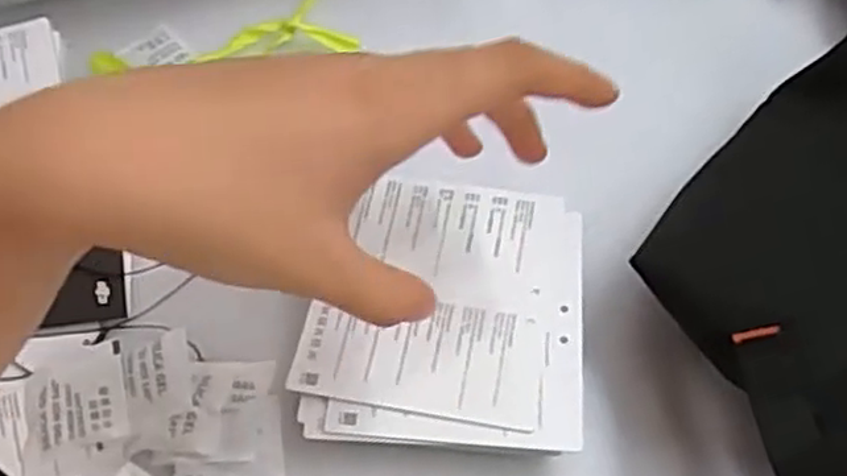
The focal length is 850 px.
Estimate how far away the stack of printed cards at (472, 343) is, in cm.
33.3
